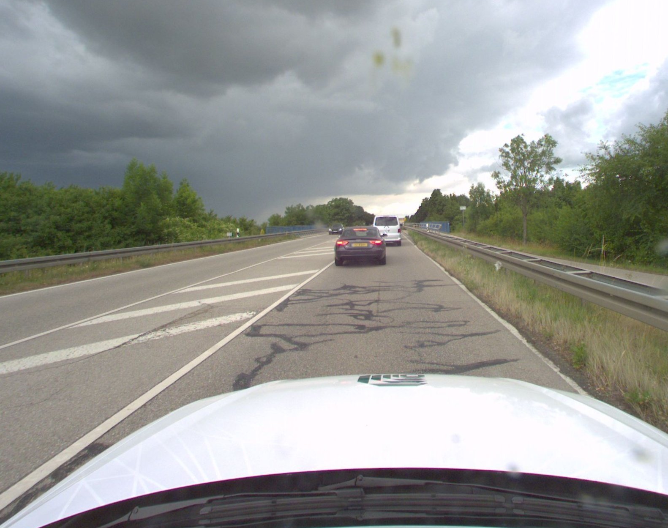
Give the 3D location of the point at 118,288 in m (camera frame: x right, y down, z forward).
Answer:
(-5.36, 0.54, 11.37)

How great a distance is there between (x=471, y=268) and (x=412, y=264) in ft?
12.4

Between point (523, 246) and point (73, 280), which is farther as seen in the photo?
point (523, 246)

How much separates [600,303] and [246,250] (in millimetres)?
23305

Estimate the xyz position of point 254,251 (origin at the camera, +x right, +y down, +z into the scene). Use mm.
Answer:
(-4442, -820, 24897)

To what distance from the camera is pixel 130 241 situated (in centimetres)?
2281

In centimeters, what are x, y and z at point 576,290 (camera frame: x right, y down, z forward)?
(327, 35, 520)

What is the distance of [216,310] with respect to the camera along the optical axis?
7.86 m

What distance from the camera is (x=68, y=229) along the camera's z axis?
20819 mm

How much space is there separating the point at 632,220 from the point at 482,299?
7.00m

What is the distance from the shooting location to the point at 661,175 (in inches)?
449

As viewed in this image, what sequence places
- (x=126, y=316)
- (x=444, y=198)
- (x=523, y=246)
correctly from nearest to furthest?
(x=126, y=316) → (x=523, y=246) → (x=444, y=198)

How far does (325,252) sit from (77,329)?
52.1 ft

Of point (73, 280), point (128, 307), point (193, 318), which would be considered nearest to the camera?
point (193, 318)

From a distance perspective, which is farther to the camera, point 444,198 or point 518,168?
point 444,198

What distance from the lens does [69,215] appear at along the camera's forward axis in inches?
812

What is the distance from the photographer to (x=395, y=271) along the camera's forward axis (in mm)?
12624

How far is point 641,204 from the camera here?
11.2 metres

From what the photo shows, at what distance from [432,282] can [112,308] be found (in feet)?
22.4

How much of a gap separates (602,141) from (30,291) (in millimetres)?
16105

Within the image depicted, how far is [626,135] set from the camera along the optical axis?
11091 mm

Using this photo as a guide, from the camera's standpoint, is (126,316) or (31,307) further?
(31,307)

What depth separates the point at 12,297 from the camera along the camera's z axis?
34.4ft
